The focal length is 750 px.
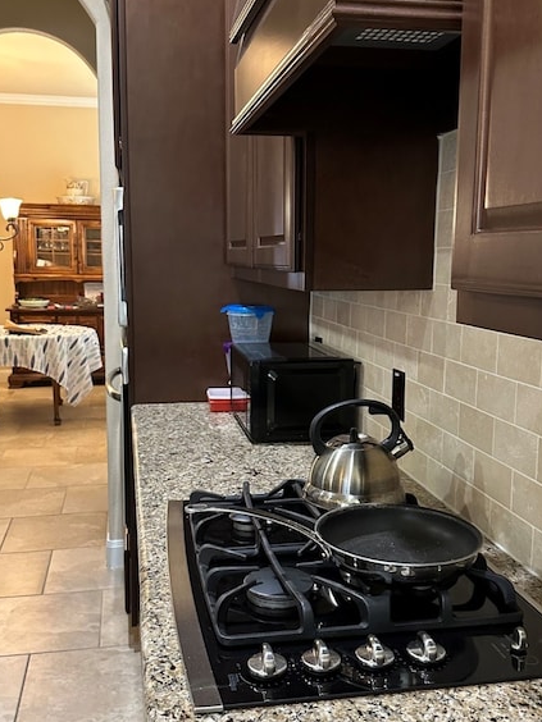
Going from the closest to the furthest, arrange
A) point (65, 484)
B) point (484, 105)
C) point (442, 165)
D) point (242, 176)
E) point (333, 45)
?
point (484, 105) < point (333, 45) < point (442, 165) < point (242, 176) < point (65, 484)

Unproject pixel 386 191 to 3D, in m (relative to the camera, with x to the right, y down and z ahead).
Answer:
(0.26, -0.38, 1.69)

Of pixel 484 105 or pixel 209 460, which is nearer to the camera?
pixel 484 105

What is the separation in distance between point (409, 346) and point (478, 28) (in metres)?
1.07

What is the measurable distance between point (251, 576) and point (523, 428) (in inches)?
20.6

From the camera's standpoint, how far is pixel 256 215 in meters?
2.15

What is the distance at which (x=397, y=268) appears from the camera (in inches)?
67.6

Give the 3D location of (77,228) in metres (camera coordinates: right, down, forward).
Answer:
(-2.19, -1.50, 8.48)

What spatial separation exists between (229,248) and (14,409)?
15.9ft

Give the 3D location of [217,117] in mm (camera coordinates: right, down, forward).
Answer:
(-191, -868, 2670)

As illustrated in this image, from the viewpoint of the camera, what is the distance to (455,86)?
1.36 metres

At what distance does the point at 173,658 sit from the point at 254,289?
1.89 meters

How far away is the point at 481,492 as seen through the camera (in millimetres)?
1428

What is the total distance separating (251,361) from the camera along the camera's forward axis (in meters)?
2.18

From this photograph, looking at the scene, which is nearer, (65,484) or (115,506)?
(115,506)

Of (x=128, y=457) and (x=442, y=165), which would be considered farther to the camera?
(x=128, y=457)

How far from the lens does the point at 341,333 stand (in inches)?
95.5

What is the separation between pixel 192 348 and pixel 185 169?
0.64 meters

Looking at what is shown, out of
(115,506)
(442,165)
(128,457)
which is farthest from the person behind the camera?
(115,506)

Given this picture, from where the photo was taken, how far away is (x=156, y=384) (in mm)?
2748

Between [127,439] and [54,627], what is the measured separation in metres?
0.81

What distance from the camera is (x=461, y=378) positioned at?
1515mm

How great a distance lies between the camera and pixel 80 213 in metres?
8.45
